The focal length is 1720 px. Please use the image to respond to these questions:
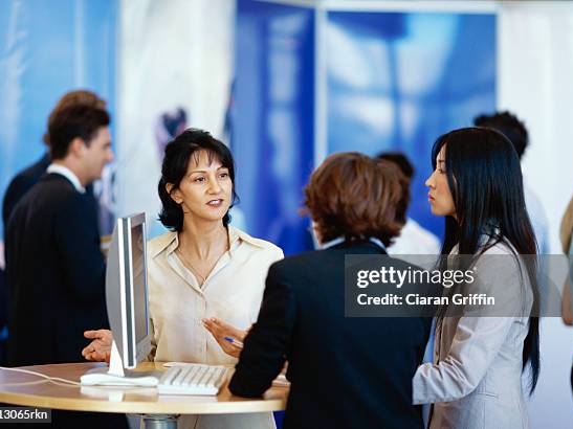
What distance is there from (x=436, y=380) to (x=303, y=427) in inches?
24.9

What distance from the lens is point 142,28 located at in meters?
11.0

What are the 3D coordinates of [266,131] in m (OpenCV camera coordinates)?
(-0.15, -0.61, 12.62)

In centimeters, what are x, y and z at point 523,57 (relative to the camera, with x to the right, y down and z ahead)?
(182, -121, 1327)

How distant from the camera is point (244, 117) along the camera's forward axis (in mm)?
12351

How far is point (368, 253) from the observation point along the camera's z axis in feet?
14.9

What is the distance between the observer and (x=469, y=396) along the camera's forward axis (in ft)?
17.2

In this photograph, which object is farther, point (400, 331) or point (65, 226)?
point (65, 226)

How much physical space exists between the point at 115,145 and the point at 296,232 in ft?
7.85

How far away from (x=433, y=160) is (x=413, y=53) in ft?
25.9

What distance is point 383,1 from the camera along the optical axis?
13473 millimetres

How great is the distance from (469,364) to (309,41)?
838 cm

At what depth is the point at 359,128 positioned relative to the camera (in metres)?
13.4

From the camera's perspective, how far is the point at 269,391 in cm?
482

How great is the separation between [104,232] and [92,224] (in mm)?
3307

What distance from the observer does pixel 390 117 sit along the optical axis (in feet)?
44.2

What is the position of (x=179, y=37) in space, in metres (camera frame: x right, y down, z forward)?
(-0.69, -1.15, 11.19)

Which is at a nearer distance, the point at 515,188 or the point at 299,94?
the point at 515,188

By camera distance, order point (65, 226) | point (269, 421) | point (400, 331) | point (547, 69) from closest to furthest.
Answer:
point (400, 331)
point (269, 421)
point (65, 226)
point (547, 69)

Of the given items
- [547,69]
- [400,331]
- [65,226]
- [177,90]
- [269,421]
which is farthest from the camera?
[547,69]

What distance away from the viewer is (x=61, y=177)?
7.50m

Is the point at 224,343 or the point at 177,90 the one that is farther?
the point at 177,90

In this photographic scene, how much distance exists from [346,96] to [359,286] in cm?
891
